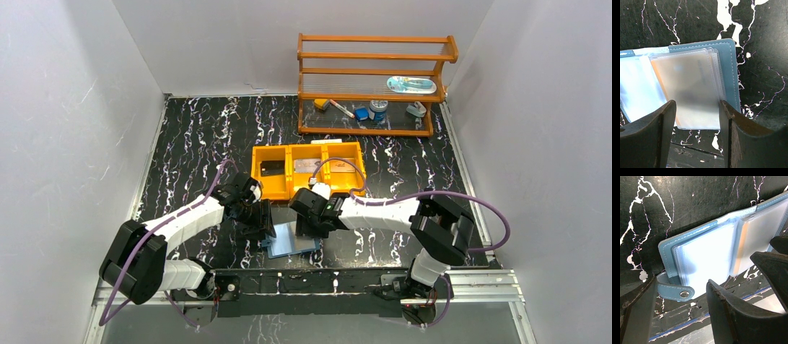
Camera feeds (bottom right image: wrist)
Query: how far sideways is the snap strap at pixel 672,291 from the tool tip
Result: 9mm to the left.
